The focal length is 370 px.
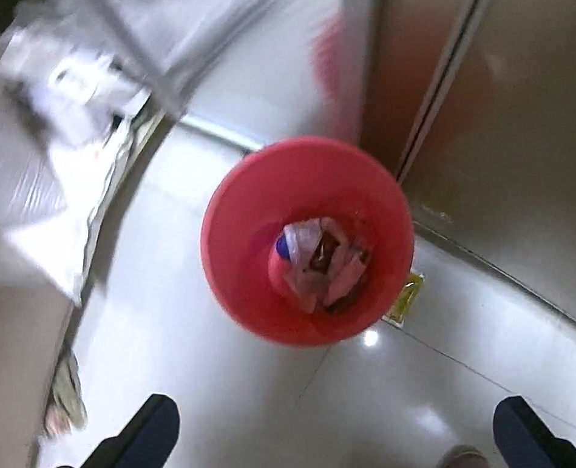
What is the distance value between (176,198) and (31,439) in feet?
1.946

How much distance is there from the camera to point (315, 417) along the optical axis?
0.548 metres

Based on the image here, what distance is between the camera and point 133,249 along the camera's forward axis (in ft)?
2.103

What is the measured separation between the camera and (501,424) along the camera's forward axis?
8.4 cm

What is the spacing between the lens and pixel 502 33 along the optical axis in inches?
6.35

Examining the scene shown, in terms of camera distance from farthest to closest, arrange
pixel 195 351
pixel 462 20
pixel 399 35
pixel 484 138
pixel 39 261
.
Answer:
pixel 195 351 → pixel 39 261 → pixel 484 138 → pixel 399 35 → pixel 462 20

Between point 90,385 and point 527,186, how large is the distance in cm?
76.1

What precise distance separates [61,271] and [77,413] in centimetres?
31.0

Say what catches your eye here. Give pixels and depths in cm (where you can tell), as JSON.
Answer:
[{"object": "yellow packet", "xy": [404, 300]}, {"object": "brown sauce packet", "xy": [322, 257], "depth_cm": 55.4}, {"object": "red bin", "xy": [237, 245], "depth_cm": 50.1}]

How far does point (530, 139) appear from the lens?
0.227m

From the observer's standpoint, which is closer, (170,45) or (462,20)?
(462,20)

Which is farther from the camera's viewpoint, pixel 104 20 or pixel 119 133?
pixel 119 133

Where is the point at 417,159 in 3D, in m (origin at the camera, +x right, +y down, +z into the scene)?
(0.134, -0.081, 0.371)

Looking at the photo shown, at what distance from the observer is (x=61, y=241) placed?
0.514 m

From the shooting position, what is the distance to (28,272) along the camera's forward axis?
1.637ft

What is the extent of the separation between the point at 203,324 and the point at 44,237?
30.9cm

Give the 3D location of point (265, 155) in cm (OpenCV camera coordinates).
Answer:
(-2.7, -9.0, 41.9)

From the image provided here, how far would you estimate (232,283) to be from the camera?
0.440 m
